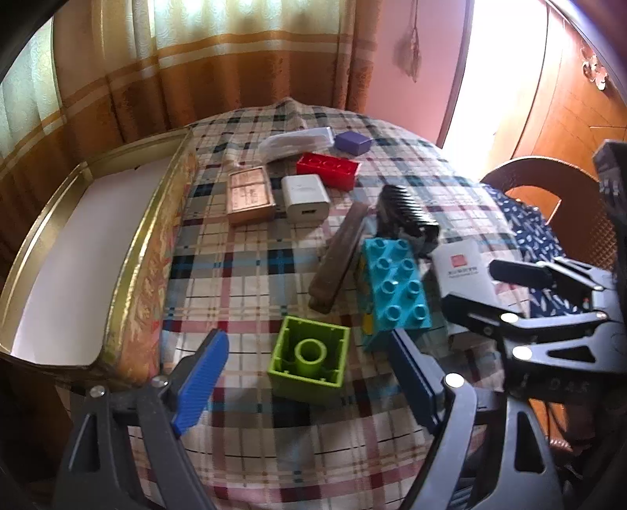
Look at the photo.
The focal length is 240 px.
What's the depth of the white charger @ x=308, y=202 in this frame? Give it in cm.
19.6
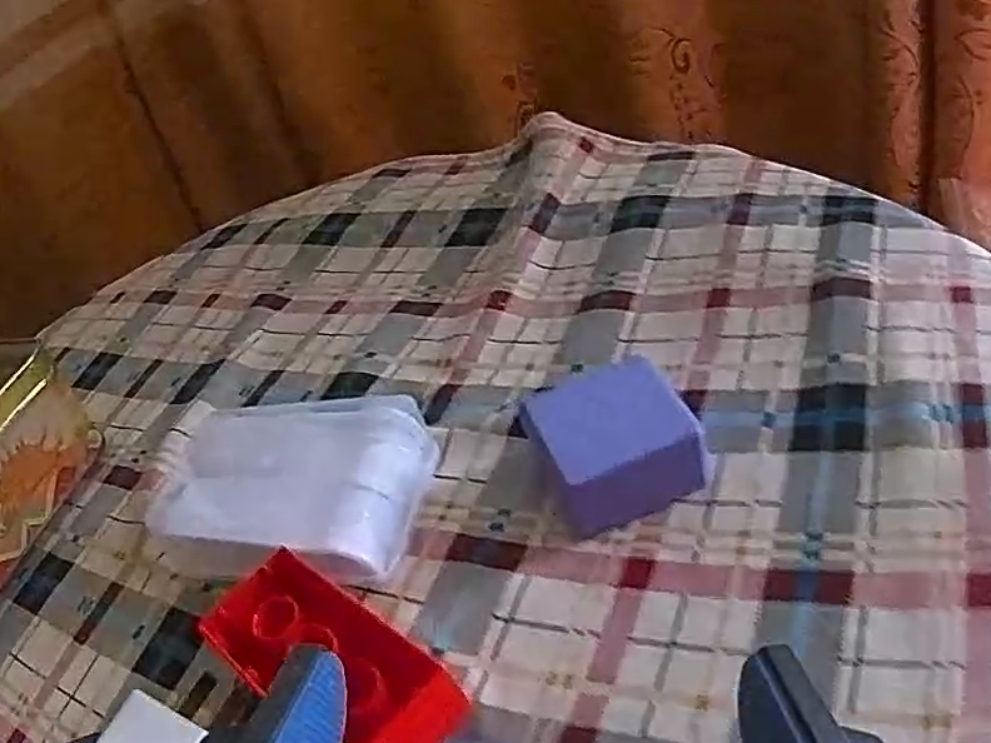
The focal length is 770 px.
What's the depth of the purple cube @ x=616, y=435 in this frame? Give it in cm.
19.2
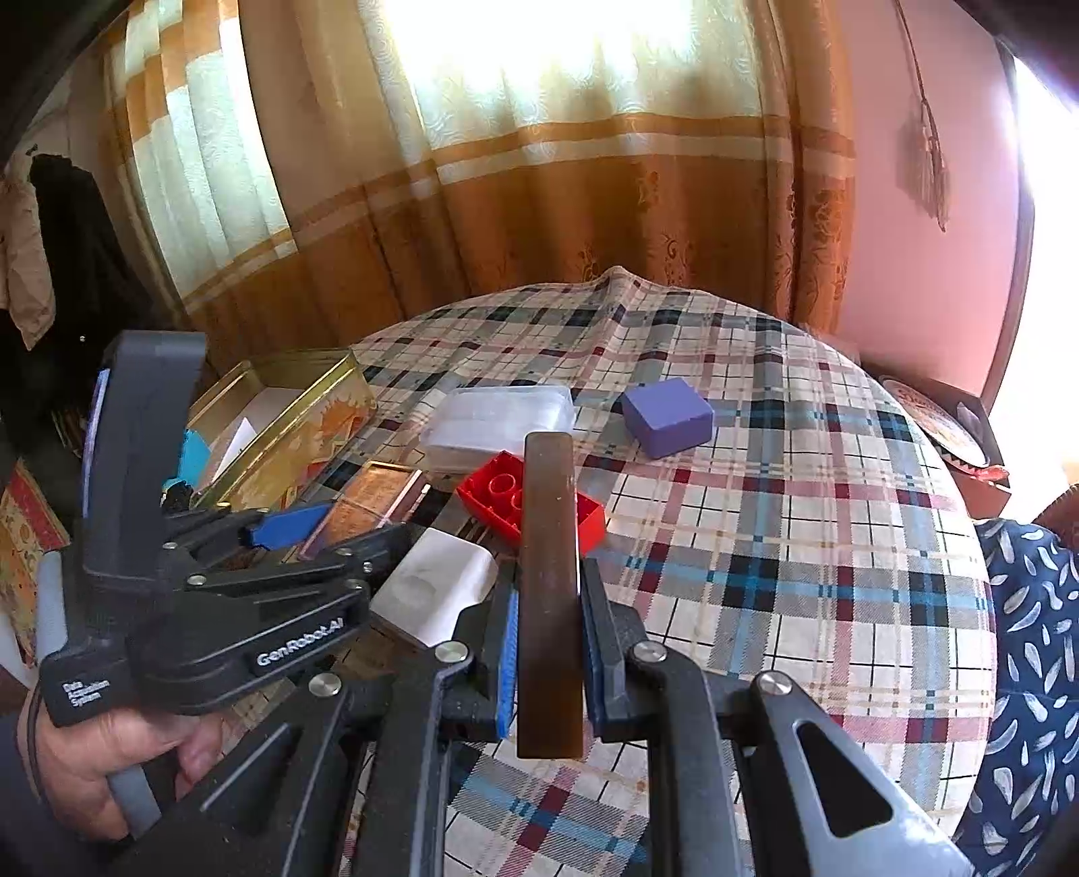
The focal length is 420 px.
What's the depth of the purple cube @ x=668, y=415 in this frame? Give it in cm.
20.2
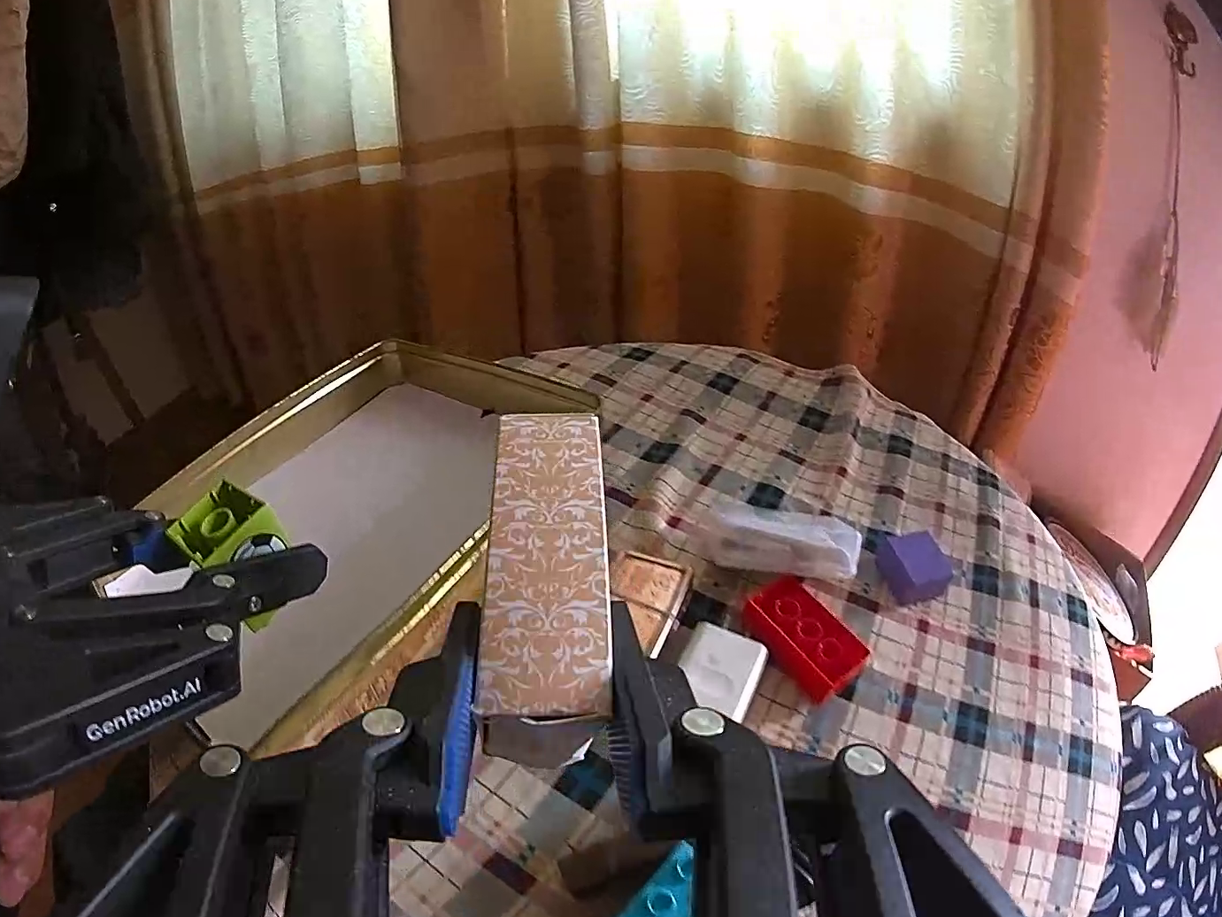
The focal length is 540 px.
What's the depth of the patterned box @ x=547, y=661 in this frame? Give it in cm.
9.6
